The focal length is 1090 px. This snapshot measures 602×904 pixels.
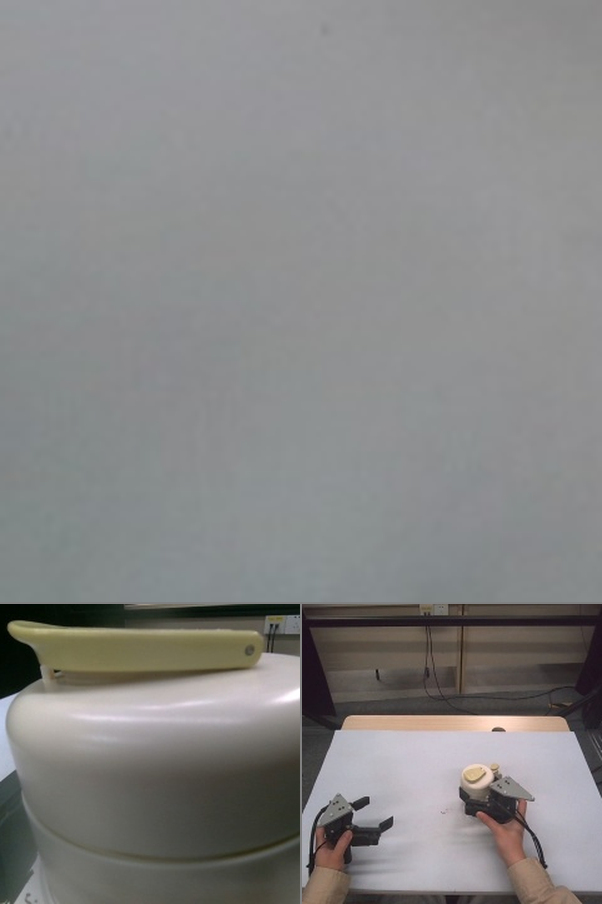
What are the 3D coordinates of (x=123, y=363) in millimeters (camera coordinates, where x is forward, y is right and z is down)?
(189, -30, 10)

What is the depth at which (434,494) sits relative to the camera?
6.93 inches

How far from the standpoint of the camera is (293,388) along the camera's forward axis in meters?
0.19

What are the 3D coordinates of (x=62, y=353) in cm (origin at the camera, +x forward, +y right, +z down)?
(18.9, -4.0, 0.9)

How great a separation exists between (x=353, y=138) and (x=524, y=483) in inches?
3.84

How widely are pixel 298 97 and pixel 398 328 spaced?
77 mm

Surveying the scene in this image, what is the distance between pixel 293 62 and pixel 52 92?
59 mm

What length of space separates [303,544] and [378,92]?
0.13 meters

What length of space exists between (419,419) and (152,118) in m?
0.10

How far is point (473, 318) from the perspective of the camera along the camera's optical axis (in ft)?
0.68

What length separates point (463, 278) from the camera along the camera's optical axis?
0.21 meters

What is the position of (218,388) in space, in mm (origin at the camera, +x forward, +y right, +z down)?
(188, -14, 14)

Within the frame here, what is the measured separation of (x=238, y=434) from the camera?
18.1 cm

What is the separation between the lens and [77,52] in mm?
260

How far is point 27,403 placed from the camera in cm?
18.1

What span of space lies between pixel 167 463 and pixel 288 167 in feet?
0.27

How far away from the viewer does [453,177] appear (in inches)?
9.38

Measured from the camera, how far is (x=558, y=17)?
29.9 cm
